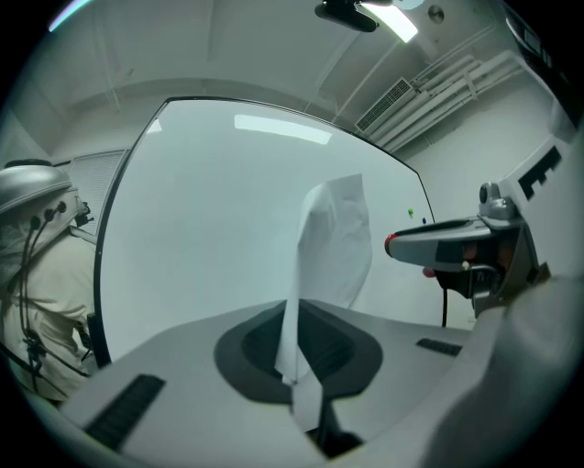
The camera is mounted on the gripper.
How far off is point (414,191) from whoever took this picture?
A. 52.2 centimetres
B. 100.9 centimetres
A
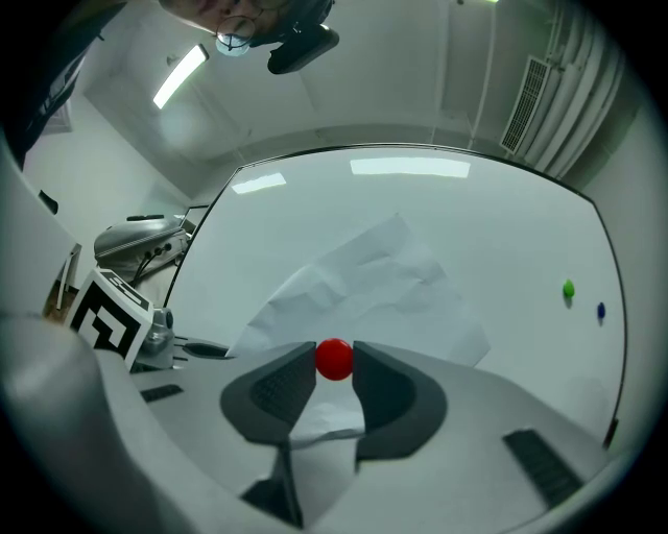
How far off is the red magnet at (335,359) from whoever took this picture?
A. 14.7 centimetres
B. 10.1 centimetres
B
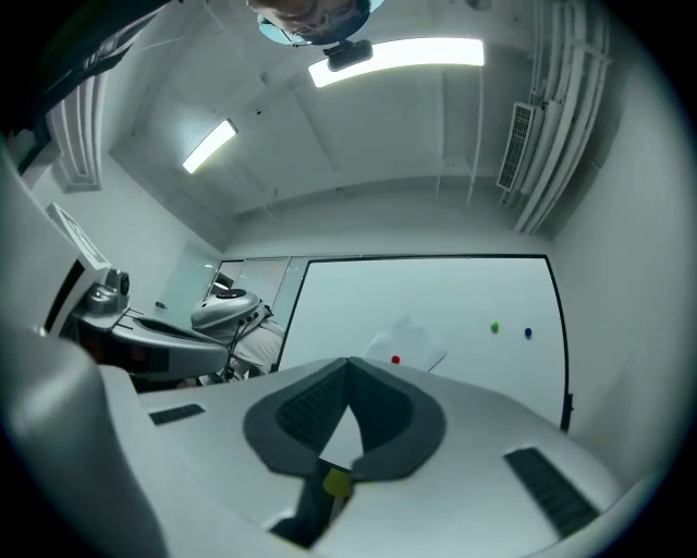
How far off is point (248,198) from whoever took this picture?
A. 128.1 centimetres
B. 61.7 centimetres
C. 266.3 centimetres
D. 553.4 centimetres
C
